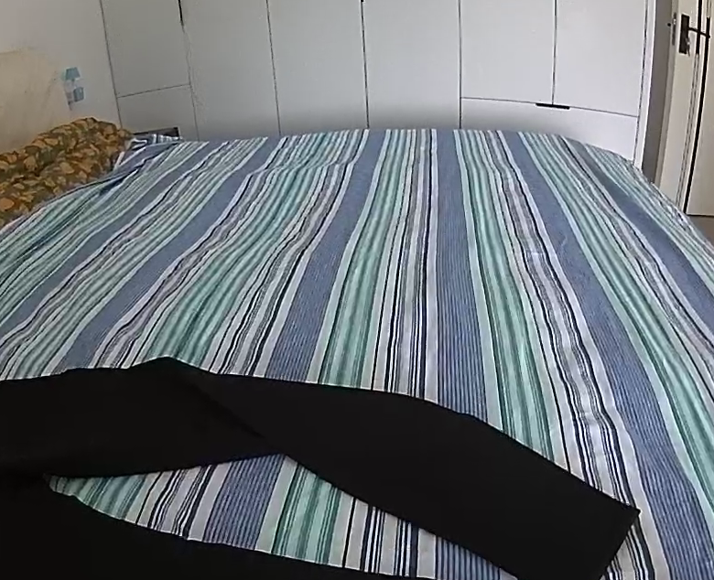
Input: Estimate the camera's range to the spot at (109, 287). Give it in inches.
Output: around 35.3 in
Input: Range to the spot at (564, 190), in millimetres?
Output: around 1222 mm
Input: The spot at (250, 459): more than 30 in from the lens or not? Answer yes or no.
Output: no
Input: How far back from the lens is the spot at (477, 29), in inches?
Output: around 84.4 in
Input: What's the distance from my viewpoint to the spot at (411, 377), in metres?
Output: around 0.627 m
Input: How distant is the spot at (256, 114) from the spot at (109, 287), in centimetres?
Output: around 175.5 cm
